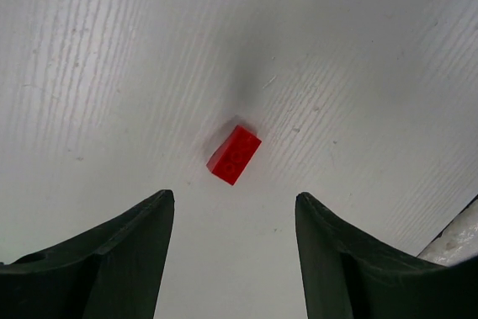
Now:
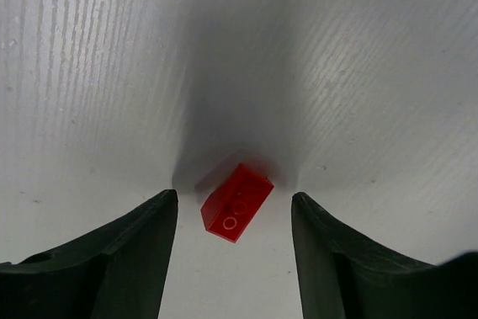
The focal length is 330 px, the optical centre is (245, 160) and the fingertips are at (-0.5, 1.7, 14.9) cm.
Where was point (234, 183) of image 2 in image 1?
[232, 140]
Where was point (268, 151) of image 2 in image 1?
[257, 116]
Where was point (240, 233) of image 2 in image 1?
[237, 177]
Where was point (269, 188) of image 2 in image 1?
[258, 142]
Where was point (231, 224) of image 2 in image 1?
[230, 169]
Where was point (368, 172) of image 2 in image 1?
[330, 134]
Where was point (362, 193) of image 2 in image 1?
[326, 150]
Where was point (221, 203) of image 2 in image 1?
[222, 153]
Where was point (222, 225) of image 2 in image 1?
[223, 169]
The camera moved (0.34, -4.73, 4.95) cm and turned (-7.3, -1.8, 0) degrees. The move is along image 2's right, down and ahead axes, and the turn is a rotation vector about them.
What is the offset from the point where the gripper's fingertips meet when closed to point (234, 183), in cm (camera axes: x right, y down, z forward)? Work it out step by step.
Match in image 1: (232, 140)
Lens distortion: small
Corrected for the turn = (232, 140) rotated by (7.3, 1.8, 0) degrees = (242, 97)
Parallax in y = 97 - 183 = -86 px
Pixels from centre = 97 - 160 = -63 px
Depth = (focal length · move down - pixels from centre · move ahead) / parallax = (330 · (-4.73) - (-63) · 4.95) / (-86) = (-1560.9 - (-311.85)) / (-86) = -1249.05 / (-86) = 14.5 cm
Right of the camera = (x - centre x) · depth / focal length = (234 - 245) · 14.5 / 330 = -0.5 cm
Down from the camera = (y - centre y) · depth / focal length = (183 - 160) · 14.5 / 330 = 1.0 cm
From the fingertips = (right, down, depth) - fingertips = (-0.5, 1.0, 14.5) - (-0.5, 1.7, 14.9) = (0.0, -0.7, -0.4) cm
Between the fingers? yes
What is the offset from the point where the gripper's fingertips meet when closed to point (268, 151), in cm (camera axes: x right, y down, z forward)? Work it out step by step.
Match in image 1: (257, 116)
Lens distortion: small
Corrected for the turn = (257, 116) rotated by (7.3, 1.8, 0) degrees = (268, 72)
Parallax in y = 72 - 151 = -79 px
Pixels from centre = 72 - 160 = -88 px
Depth = (focal length · move down - pixels from centre · move ahead) / parallax = (330 · (-4.73) - (-88) · 4.95) / (-79) = (-1560.9 - (-435.6)) / (-79) = -1125.3 / (-79) = 14.2 cm
Right of the camera = (x - centre x) · depth / focal length = (268 - 245) · 14.2 / 330 = 1.0 cm
Down from the camera = (y - centre y) · depth / focal length = (151 - 160) · 14.2 / 330 = -0.4 cm
From the fingertips = (right, down, depth) - fingertips = (1.0, -0.4, 14.2) - (-0.5, 1.7, 14.9) = (1.5, -2.1, -0.7) cm
Between the fingers? no
